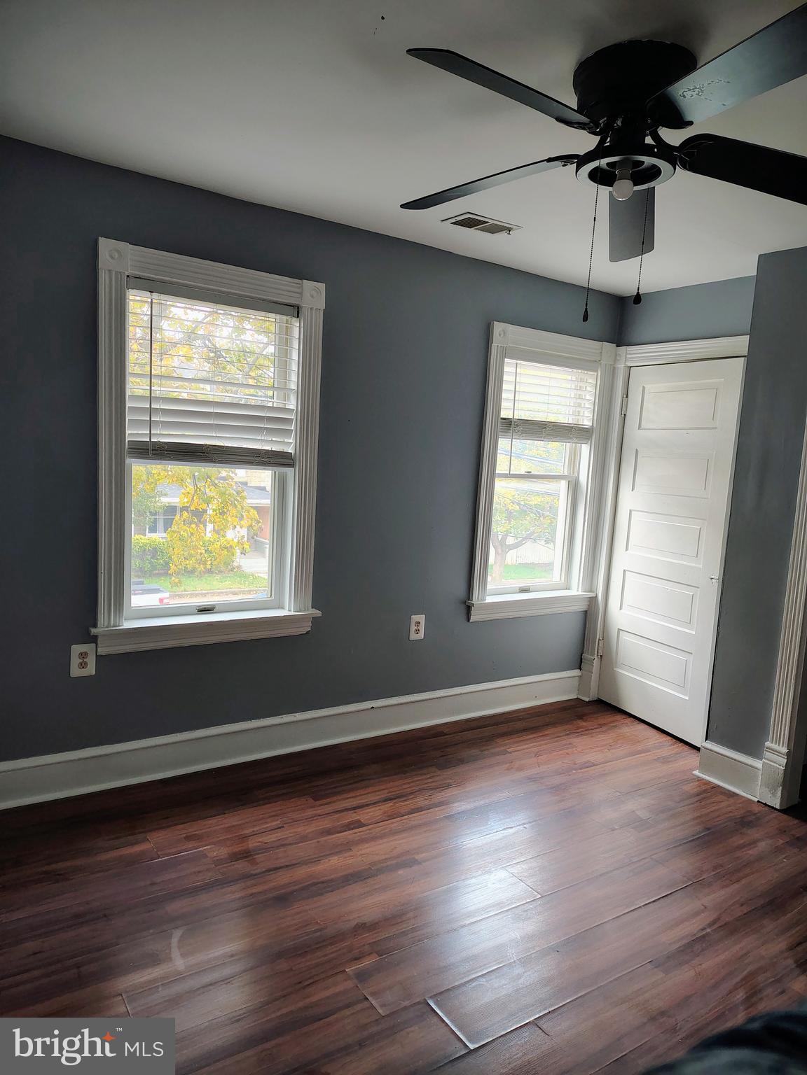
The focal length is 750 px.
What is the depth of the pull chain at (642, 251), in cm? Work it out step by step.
Edge pixels: (649, 190), (636, 306)
True size ≈ 32.5 cm
Apparent size = sqrt((649 - 636)^2 + (306 - 190)^2) = 117 px
Depth = focal length * true size / apparent size = 750 * 32.5 / 117 = 208.3 cm
